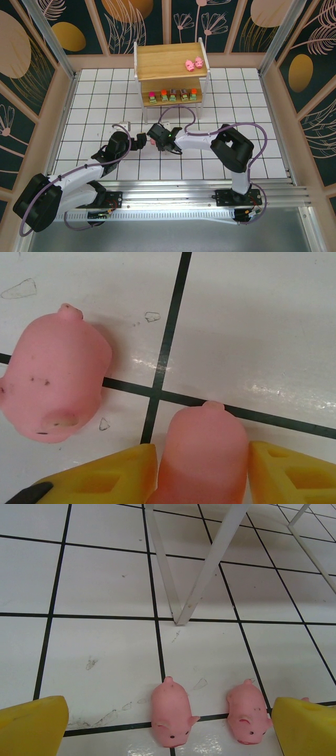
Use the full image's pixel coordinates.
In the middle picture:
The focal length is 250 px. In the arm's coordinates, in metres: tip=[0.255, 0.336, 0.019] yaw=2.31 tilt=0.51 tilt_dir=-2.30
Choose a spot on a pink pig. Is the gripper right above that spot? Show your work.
Pink pig: at (201, 447)
Where the gripper would land: (201, 456)
Error right in the image ≈ 0.002 m
Error up in the image ≈ 0.008 m
Image right, in the arm's axes = (cos(yaw), sin(yaw)) = (cos(2.31), sin(2.31)) = (-0.674, 0.739)
Image up, in the arm's axes = (-sin(yaw), cos(yaw)) = (-0.739, -0.674)
Move = error right × image right + error up × image up = 0.002 × (-0.674, 0.739) + 0.008 × (-0.739, -0.674) = (-0.007, -0.004) m
Target = tip + move = (0.255, 0.336) + (-0.007, -0.004) = (0.248, 0.332) m
Distance to move = √((-0.007)² + (-0.004)²) = 0.008 m
Lined up (within 0.02 m)? 0.008 < 0.02, so yes
